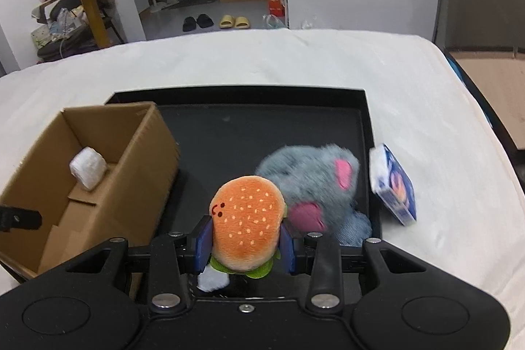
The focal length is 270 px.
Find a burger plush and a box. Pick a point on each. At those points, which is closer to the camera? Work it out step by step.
Burger plush: at (248, 208), depth ≈ 13.1 cm
Box: at (103, 126), depth ≈ 28.1 cm
Depths: 13.1 < 28.1
Closer to the camera: burger plush
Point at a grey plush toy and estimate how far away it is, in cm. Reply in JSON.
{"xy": [316, 180], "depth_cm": 19.8}
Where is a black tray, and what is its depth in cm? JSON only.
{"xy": [223, 129], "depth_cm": 35.7}
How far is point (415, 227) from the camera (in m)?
0.224
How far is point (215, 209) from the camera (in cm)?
13.5
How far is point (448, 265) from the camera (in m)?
0.189
